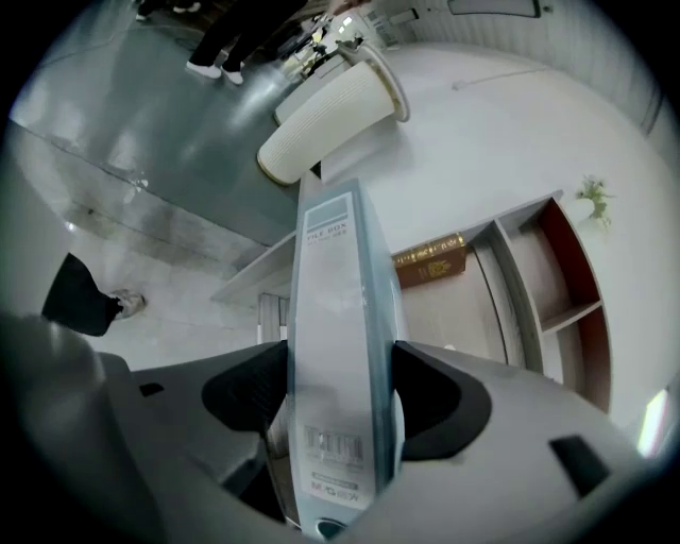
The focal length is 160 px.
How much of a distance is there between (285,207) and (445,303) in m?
0.859

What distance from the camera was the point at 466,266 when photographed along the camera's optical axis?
17.41 inches

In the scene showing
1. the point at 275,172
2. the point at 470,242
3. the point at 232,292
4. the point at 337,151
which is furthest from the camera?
the point at 337,151

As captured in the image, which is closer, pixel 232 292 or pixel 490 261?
pixel 490 261

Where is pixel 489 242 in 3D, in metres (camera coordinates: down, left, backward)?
(-0.074, -0.454, -0.399)

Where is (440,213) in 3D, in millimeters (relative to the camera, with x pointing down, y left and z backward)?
(-206, -370, -548)

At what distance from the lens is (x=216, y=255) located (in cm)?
63.4

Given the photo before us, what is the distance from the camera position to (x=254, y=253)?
0.675m

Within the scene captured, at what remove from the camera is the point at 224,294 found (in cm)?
54.7

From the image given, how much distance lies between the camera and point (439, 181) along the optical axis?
1.904ft

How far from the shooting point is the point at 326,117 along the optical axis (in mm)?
547

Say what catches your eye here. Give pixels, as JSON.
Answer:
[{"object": "pale blue file box", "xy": [345, 265]}]

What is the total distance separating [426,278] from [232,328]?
0.844m

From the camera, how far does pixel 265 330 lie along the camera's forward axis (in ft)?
1.688

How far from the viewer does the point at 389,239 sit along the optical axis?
645 mm

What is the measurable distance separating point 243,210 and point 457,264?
31.31 inches

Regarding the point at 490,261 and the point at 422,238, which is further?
the point at 422,238

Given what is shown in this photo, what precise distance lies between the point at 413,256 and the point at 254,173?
0.819 meters
